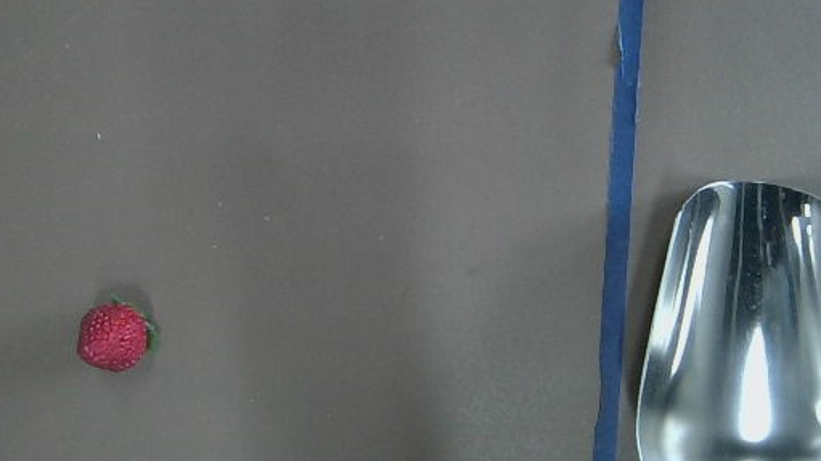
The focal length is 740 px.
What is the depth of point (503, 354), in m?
0.34
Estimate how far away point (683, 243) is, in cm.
31.3
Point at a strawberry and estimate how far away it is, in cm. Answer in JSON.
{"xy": [116, 333], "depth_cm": 33.9}
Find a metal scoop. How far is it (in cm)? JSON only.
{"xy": [759, 389], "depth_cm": 30.7}
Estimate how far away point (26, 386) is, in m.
0.37
